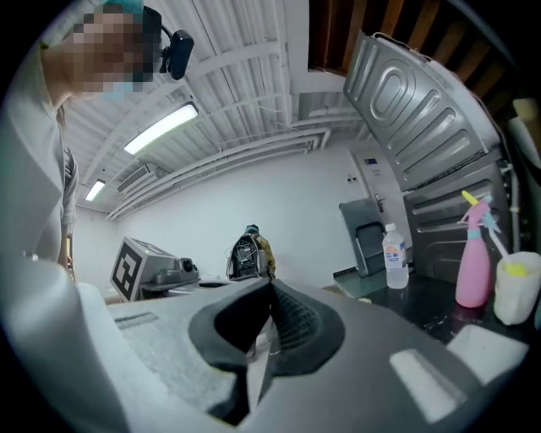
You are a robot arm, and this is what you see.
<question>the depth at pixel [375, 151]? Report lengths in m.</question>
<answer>2.00 meters.</answer>
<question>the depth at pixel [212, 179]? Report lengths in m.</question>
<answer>2.33 meters.</answer>
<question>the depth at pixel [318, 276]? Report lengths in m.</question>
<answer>1.81 meters.</answer>
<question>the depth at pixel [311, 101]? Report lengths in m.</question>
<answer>1.49 meters.</answer>
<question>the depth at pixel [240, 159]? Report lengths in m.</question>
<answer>2.17 meters.</answer>
